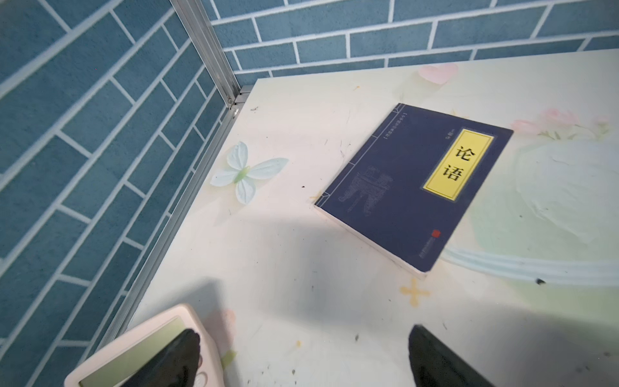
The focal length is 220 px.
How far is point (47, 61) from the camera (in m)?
0.220
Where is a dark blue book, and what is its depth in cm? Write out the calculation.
Location: (400, 195)
Opposite edges: (368, 139), (468, 206)
Size in the image = sqrt((468 - 368)^2 + (206 - 139)^2) = 120 px
Real size: about 12.8 cm
Depth = focal length * real size / size in the image = 220 * 12.8 / 120 = 23.5 cm
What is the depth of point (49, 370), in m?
0.235
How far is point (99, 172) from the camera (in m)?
0.267
